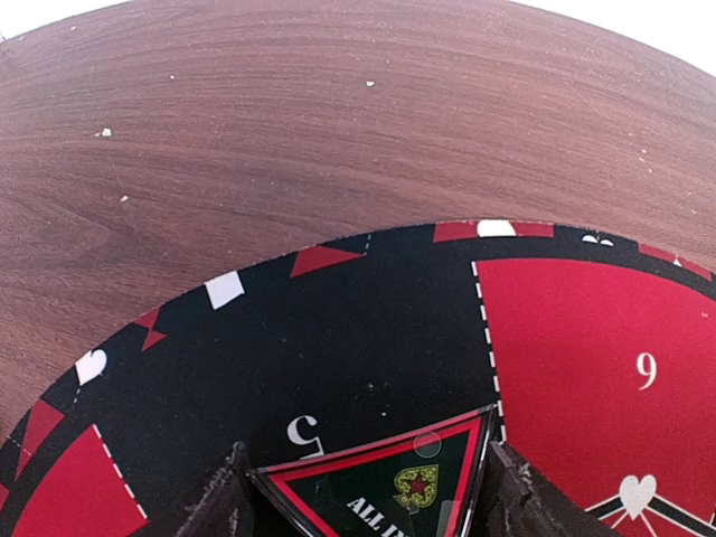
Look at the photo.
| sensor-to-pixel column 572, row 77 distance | 176 millimeters |
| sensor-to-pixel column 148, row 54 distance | 191 millimeters |
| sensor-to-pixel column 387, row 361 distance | 108 millimeters |
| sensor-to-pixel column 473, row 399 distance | 103 millimeters |
